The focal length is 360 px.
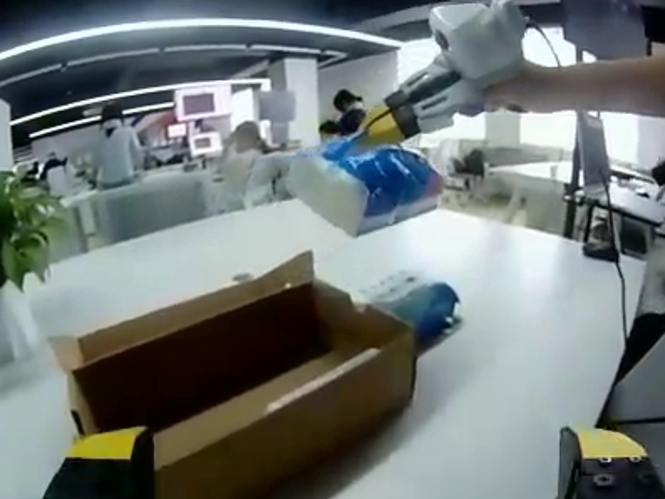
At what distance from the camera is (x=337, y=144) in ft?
1.07

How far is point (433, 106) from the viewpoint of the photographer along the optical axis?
0.31 metres

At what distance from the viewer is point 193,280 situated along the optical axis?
65.8 centimetres

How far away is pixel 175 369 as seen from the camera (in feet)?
1.02

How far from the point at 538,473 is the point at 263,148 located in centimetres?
283.0

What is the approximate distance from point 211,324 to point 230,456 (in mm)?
161

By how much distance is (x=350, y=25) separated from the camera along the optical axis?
4619mm

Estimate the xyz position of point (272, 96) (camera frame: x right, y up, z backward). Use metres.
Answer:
(-0.711, 1.793, -3.836)

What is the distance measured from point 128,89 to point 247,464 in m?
7.04

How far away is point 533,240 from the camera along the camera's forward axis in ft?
2.55

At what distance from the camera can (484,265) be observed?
2.110 ft

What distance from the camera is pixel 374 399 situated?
0.914 feet

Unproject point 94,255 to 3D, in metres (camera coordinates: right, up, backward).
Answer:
(-0.716, 0.000, -0.895)

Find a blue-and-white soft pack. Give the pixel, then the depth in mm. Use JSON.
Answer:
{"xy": [362, 181], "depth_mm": 288}

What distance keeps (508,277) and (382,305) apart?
1.062 ft

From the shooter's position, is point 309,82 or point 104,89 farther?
point 309,82

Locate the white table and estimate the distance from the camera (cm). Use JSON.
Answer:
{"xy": [471, 446], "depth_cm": 26.0}

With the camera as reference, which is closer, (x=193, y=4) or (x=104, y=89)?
(x=193, y=4)

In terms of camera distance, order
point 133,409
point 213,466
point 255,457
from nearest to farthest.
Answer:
point 213,466 → point 255,457 → point 133,409

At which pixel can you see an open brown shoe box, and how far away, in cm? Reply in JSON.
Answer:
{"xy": [238, 387], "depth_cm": 35.6}
